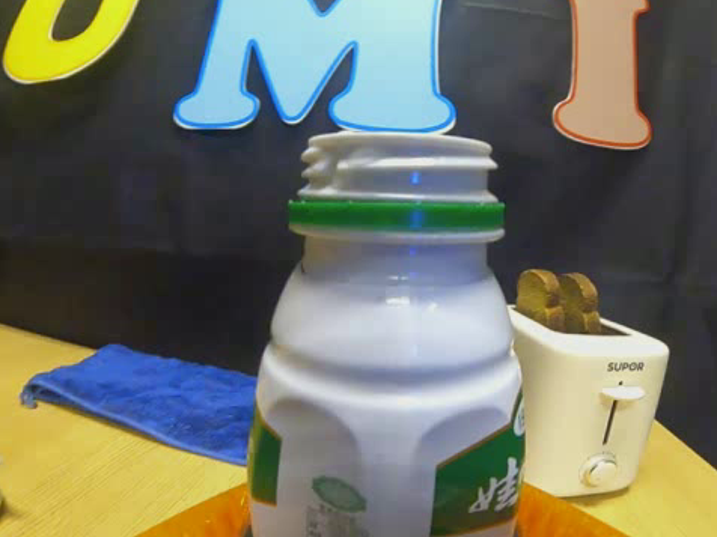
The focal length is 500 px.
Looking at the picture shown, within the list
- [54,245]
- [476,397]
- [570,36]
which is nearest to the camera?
[476,397]

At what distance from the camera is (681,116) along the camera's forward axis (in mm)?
520

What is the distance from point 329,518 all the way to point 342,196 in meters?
0.067

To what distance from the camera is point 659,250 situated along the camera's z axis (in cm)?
54.5

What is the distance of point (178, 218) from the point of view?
0.587m

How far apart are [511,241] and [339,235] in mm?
515

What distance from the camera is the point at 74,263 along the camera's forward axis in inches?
24.40

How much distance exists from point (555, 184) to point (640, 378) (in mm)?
311

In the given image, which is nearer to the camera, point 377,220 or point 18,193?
point 377,220

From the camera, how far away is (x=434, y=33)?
1.728 feet

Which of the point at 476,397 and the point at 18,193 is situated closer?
the point at 476,397

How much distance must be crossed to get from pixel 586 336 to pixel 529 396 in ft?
0.244

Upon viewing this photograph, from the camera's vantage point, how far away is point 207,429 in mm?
422

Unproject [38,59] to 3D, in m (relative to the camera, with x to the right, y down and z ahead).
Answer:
(-0.525, -0.384, 0.579)

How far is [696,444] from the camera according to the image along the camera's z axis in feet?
1.730

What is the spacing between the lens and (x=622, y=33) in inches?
20.23

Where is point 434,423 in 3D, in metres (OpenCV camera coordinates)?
(0.012, 0.029, 0.075)

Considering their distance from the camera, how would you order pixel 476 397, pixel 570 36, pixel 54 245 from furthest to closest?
pixel 54 245 → pixel 570 36 → pixel 476 397

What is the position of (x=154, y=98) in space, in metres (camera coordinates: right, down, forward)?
(-0.277, -0.259, 0.568)

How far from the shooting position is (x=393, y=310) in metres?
0.079

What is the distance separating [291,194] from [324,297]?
49.8 cm

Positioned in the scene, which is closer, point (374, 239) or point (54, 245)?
point (374, 239)

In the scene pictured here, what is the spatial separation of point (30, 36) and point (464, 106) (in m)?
0.722
